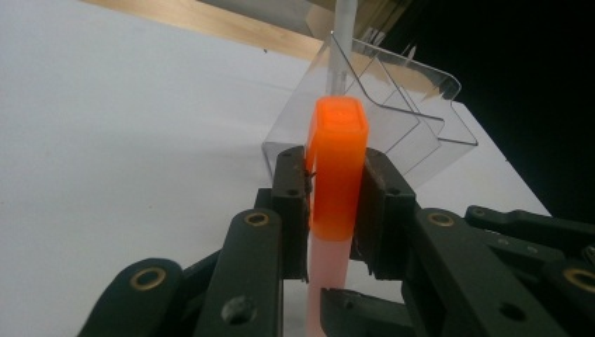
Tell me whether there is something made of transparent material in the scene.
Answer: Yes, there is a clear plastic holder in the scene.
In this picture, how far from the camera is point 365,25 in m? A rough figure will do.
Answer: 1.67
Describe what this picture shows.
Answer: A black gripper holds an upright object with an orange top and a paler lower part above a white surface, with a clear plastic holder behind it.
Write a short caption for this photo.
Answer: A black gripper grasping an orange-topped object near a clear plastic holder.
